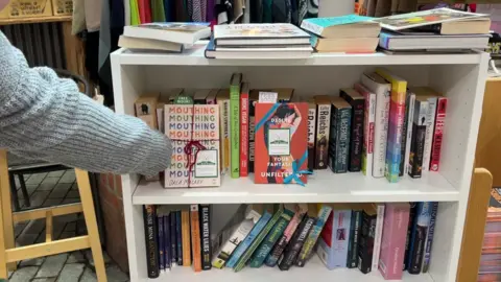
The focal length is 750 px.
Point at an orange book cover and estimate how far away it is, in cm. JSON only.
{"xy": [281, 143], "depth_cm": 174.0}
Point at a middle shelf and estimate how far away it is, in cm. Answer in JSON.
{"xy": [311, 192], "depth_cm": 172.5}
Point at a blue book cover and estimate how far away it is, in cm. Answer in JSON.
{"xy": [248, 239], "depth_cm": 186.5}
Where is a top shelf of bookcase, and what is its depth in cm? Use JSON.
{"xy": [315, 60], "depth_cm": 161.7}
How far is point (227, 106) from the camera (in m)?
1.764
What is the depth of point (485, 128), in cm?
187.8
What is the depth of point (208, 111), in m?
1.728
